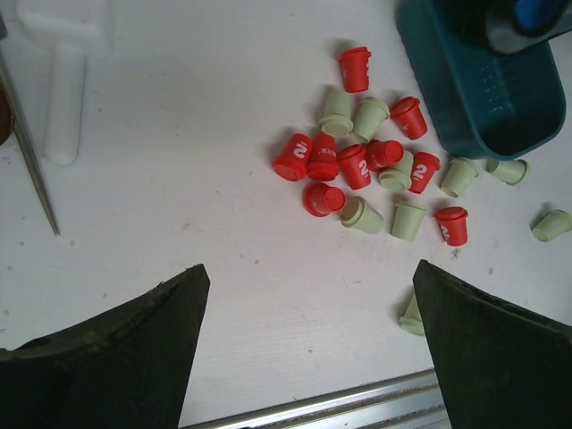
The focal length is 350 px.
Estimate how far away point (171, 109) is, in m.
0.339
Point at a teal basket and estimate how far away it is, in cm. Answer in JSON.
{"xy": [497, 106], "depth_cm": 48.2}
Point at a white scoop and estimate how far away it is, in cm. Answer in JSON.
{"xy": [76, 27], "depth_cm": 28.0}
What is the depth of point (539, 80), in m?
0.446
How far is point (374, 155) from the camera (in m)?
0.388
